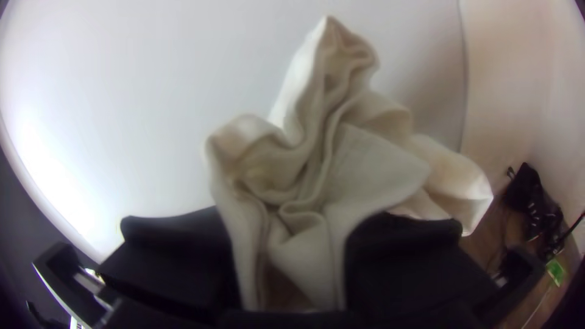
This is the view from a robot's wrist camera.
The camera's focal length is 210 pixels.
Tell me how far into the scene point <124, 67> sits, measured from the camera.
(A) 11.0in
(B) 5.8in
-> (A) 11.0in
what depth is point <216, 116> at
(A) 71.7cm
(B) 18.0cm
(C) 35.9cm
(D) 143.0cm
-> (C) 35.9cm
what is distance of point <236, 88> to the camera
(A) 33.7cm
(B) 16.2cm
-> (A) 33.7cm
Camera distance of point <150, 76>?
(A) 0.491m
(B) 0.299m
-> (B) 0.299m
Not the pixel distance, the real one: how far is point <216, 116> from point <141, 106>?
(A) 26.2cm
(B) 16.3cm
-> (B) 16.3cm
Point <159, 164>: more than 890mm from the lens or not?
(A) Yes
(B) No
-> (B) No
